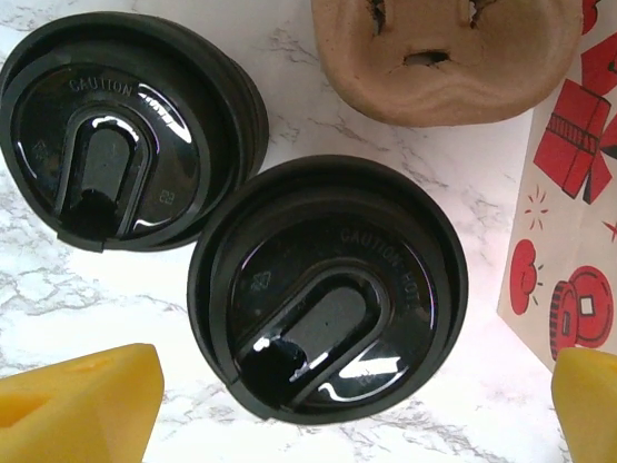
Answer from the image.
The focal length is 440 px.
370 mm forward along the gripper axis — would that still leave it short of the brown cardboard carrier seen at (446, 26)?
no
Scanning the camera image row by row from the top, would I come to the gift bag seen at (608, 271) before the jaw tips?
Yes.
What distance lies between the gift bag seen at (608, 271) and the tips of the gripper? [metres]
0.131 m, roughly.
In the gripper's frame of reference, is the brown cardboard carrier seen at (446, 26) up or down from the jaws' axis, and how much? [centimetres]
Go 6.0 cm up.
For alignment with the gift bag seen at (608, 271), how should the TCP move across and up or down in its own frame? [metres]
It's 0.101 m to the right and 0.028 m down.
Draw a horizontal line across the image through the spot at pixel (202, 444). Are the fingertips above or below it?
In the image, the fingertips are above the spot at pixel (202, 444).
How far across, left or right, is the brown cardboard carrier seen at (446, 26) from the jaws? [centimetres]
From here, 4.1 cm to the right.
